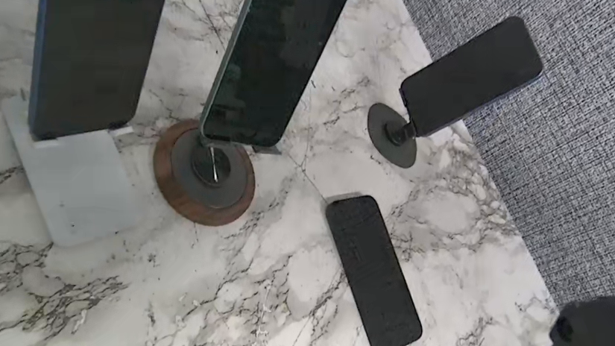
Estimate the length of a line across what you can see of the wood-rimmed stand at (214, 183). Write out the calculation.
Actual size: about 9.2 cm
Opposite edges: (155, 147), (249, 204)
Size in pixels = sqrt((249 - 155)^2 + (204 - 147)^2) = 110 px
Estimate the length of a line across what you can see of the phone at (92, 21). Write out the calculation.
Actual size: about 6.9 cm
Opposite edges: (38, 15), (156, 30)
Size in pixels = sqrt((156 - 38)^2 + (30 - 15)^2) = 119 px
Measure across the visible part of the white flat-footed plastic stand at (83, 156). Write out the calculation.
Actual size: about 6.5 cm
Opposite edges: (27, 180), (115, 144)
Size in pixels = sqrt((115 - 27)^2 + (180 - 144)^2) = 95 px
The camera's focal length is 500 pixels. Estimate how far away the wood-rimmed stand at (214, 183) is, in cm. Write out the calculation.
Distance from the camera = focal length * actual size / size in pixels = 500 * 9.2 / 110 = 41.8 cm
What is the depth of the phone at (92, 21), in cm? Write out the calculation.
Distance from the camera = focal length * actual size / size in pixels = 500 * 6.9 / 119 = 29.0 cm
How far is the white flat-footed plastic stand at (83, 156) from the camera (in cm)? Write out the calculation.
Distance from the camera = focal length * actual size / size in pixels = 500 * 6.5 / 95 = 34.2 cm
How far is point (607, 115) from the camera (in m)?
0.69
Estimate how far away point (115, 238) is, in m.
0.37
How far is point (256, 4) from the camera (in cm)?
31.9
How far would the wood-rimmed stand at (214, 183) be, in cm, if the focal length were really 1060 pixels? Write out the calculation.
Distance from the camera = focal length * actual size / size in pixels = 1060 * 9.2 / 110 = 88.7 cm
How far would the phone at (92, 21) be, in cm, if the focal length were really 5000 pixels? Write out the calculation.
Distance from the camera = focal length * actual size / size in pixels = 5000 * 6.9 / 119 = 289.9 cm
